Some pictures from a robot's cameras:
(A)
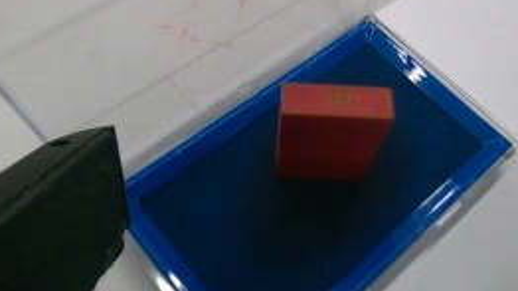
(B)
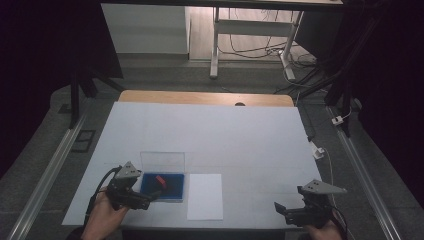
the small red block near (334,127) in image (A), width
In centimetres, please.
3.3 cm
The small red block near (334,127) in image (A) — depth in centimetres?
12.6 cm
